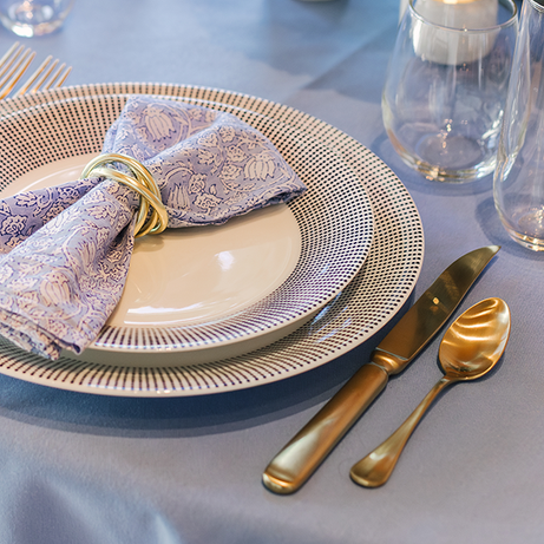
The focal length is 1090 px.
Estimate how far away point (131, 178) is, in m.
0.722
